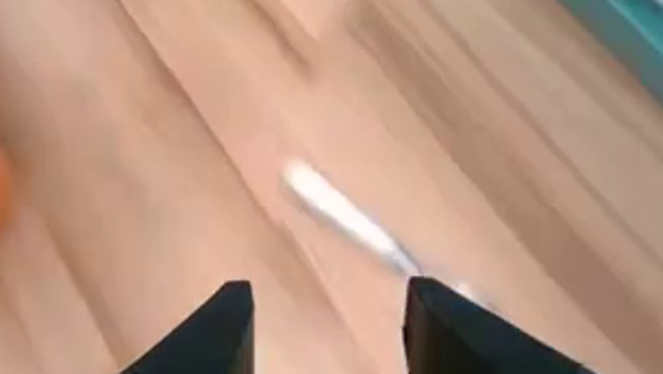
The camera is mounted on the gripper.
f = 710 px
which farther pixel (188, 283) or pixel (205, 359): pixel (188, 283)
measured depth of pixel (333, 175): 45.5 cm
pixel (335, 262) distance from viewpoint: 43.9 cm
viewer distance to pixel (501, 42): 45.5 cm
pixel (333, 175) / pixel (501, 42) distance: 13.5 cm
pixel (205, 359)–pixel (266, 166) distance: 39.3 cm
pixel (266, 166) depth: 46.6 cm
